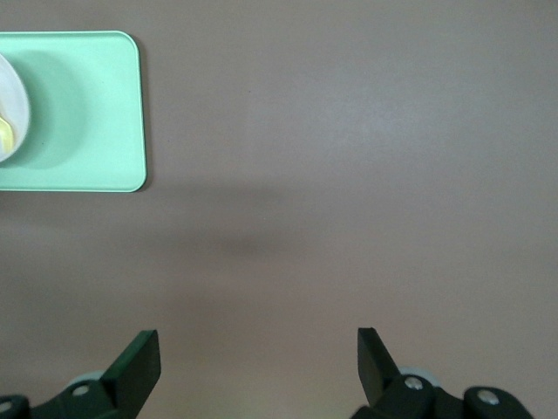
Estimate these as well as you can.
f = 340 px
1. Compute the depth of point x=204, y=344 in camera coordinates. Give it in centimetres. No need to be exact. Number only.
65
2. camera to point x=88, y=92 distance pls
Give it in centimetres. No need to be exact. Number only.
57
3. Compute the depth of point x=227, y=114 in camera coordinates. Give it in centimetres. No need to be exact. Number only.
57
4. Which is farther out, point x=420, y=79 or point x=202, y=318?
point x=202, y=318
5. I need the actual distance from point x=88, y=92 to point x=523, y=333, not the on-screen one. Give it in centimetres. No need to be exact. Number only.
87
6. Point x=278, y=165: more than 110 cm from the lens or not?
no
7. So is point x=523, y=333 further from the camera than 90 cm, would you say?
no
